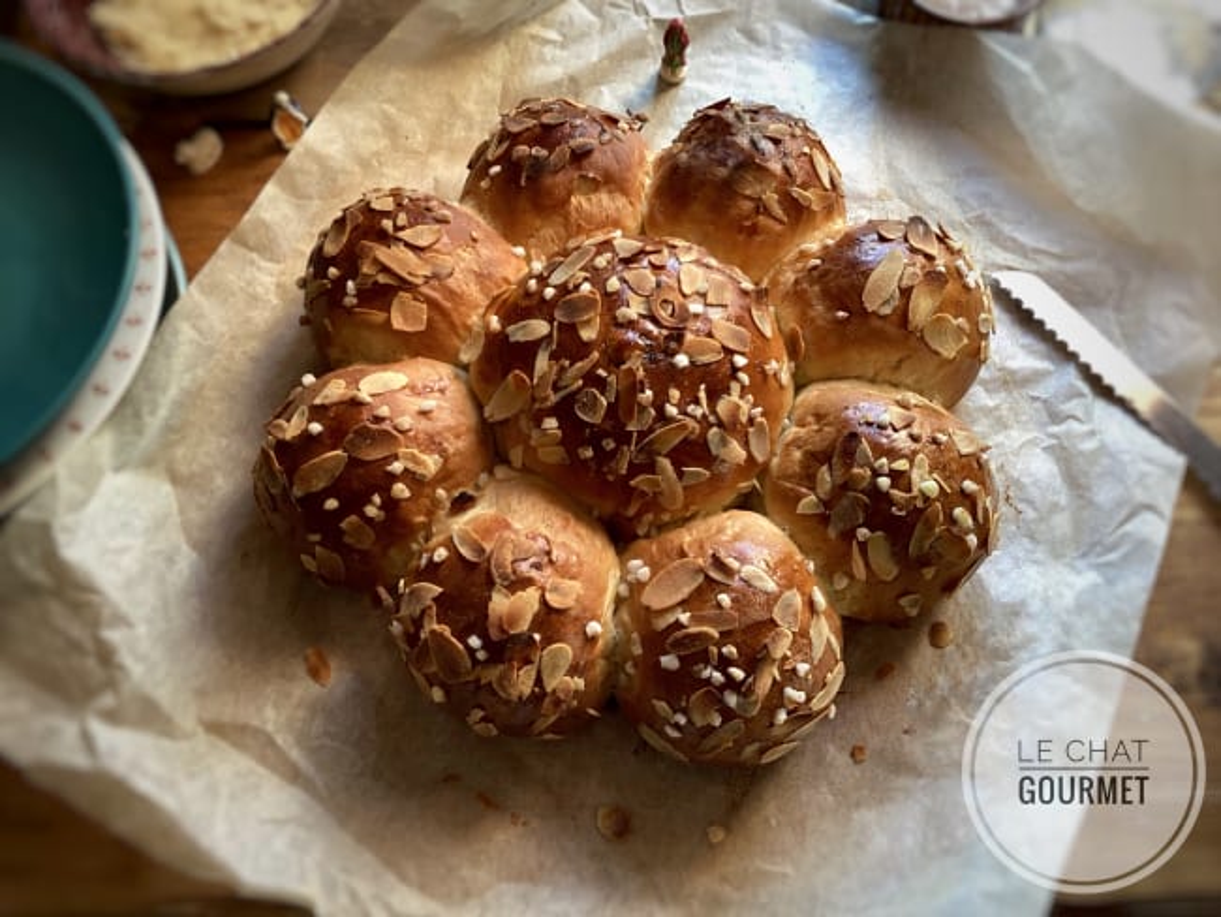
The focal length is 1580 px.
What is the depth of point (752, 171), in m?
0.579
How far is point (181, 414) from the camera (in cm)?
60.0
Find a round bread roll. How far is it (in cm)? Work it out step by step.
Pixel: (633, 378)
Edges: (487, 326), (776, 427)
Size in the image = sqrt((776 - 487)^2 + (427 - 326)^2) = 306 px
True size ≈ 10.5 cm
Depth = focal length * true size / size in the image = 1580 * 10.5 / 306 = 54.2 cm
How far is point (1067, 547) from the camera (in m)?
0.600
